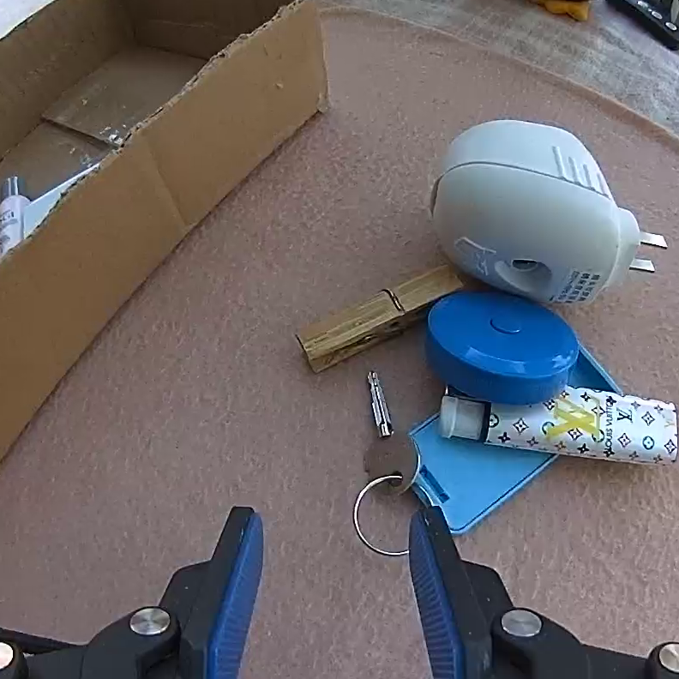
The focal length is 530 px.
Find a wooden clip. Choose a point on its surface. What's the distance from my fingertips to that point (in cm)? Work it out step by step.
Where the fingertips would meet: at (338, 533), depth: about 12.9 cm
Wooden clip: at (372, 321), depth: about 17.6 cm
Forward = object depth - fingertip depth = 17.6 - 12.9 = 4.7 cm
Right of the fingertips: about 1.2 cm
Down from the fingertips: about -5.8 cm
Distance = sqrt(forward^2 + right^2 + down^2) = sqrt(4.7^2 + 1.2^2 + (-5.8)^2) = 7.6 cm
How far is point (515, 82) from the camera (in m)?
0.23
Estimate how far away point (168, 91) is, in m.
0.24
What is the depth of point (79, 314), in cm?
17.5
